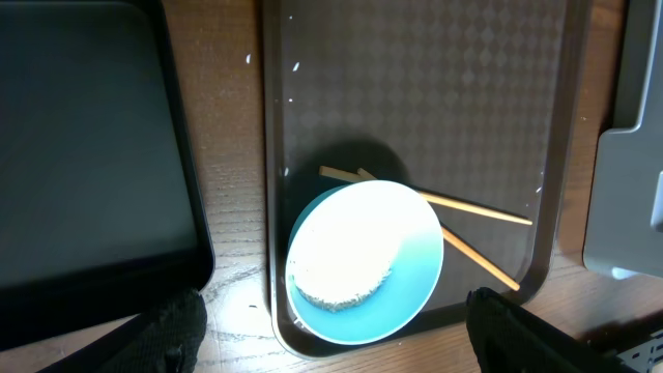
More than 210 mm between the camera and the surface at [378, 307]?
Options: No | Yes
Yes
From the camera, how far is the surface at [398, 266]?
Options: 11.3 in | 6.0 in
11.3 in
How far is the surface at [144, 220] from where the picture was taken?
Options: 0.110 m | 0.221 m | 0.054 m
0.221 m
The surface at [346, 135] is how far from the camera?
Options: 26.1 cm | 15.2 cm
26.1 cm
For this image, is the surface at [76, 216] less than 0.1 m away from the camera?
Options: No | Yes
No
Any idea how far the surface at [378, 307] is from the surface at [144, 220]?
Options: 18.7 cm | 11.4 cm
18.7 cm
